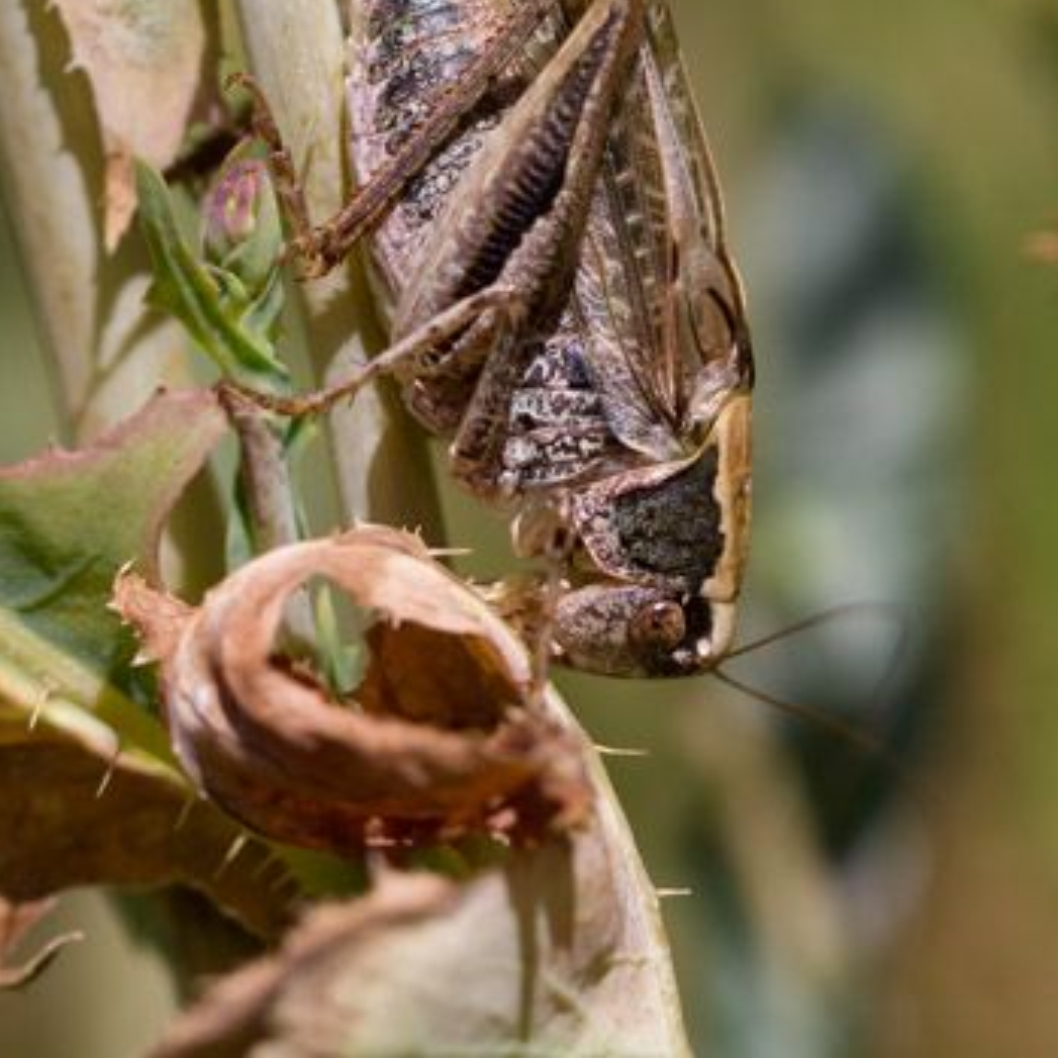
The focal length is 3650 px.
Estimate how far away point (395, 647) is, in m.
0.08
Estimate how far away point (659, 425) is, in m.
0.10
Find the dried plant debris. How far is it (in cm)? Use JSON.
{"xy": [365, 738], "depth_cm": 7.0}
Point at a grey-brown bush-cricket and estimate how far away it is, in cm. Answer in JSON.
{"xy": [565, 156], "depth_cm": 9.9}
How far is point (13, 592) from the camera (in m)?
0.08
